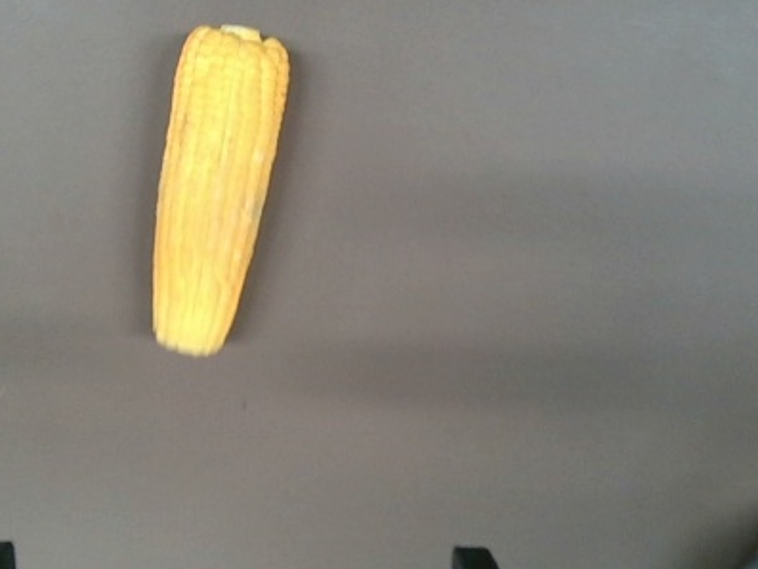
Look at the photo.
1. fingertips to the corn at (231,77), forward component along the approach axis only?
0.168 m.
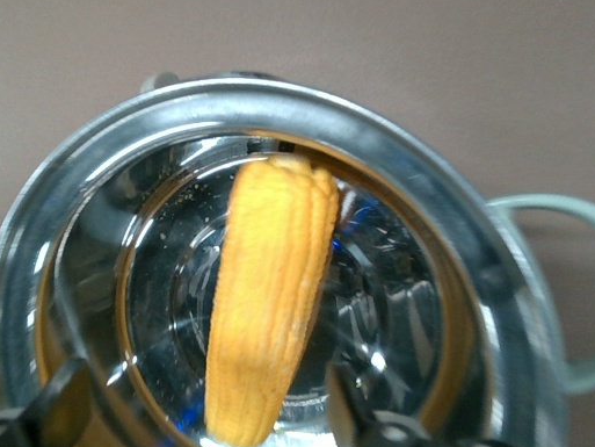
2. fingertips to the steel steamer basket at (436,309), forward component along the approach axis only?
0.085 m.
